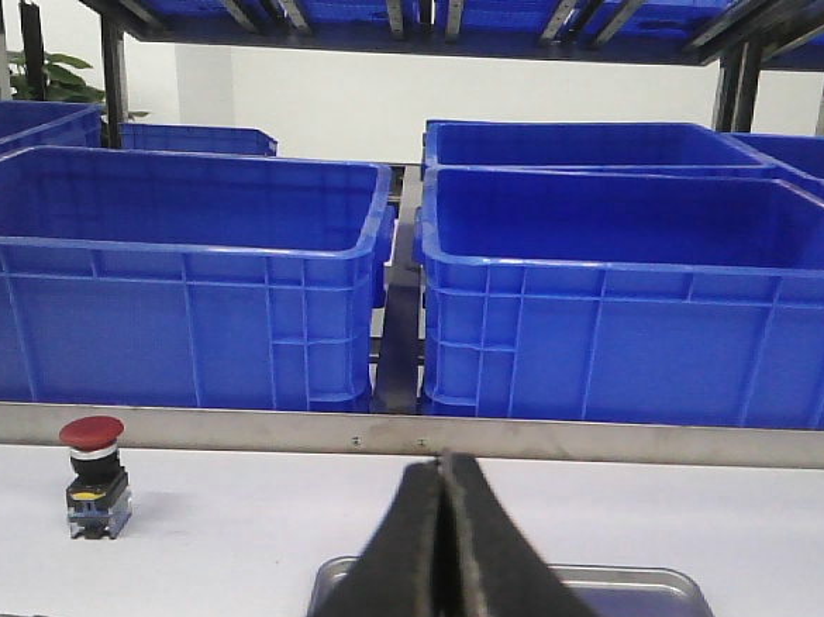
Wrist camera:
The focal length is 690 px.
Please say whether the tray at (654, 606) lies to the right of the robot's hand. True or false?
true
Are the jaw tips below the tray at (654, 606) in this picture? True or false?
False.
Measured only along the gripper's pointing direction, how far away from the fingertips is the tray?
Estimated 23.7 centimeters.
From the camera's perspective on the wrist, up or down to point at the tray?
Nudge it down.
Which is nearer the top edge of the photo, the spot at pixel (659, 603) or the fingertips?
The fingertips are closer to the top edge than the spot at pixel (659, 603).
